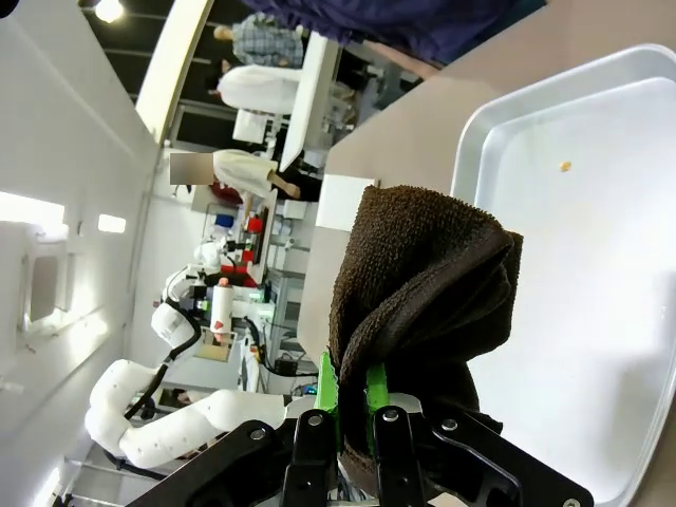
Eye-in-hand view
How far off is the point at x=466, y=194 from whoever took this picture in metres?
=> 0.4
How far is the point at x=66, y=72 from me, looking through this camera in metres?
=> 2.1
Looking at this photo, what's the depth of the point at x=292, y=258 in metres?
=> 3.5
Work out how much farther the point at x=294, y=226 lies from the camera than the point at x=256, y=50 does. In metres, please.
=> 1.3
